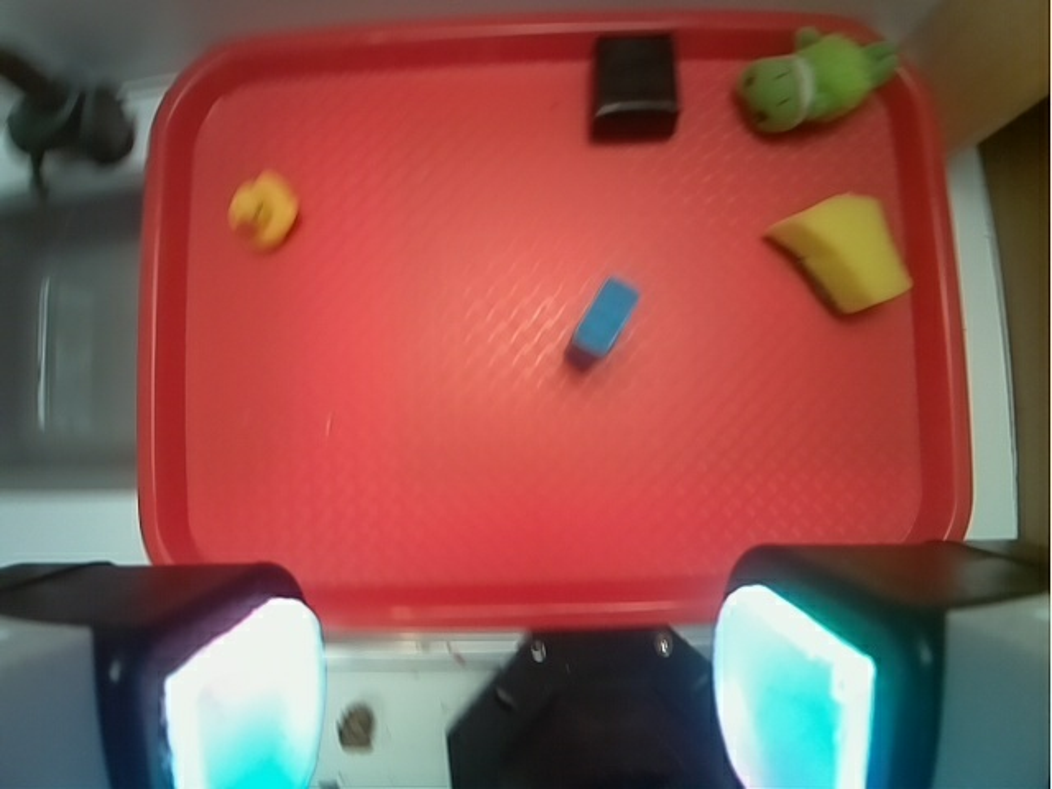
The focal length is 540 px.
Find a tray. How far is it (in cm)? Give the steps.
Pixel: (181, 493)
Endpoints: (139, 336), (957, 307)
Size in the image = sqrt((957 - 139)^2 + (336 - 307)^2) = 819 px
Physical size: about 41.9 cm
Distance from the camera = focal length * physical size / size in the image = 540 * 41.9 / 819 = 27.6 cm
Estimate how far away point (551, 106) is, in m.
0.279
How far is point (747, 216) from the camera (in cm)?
27.4
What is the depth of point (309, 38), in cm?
27.6
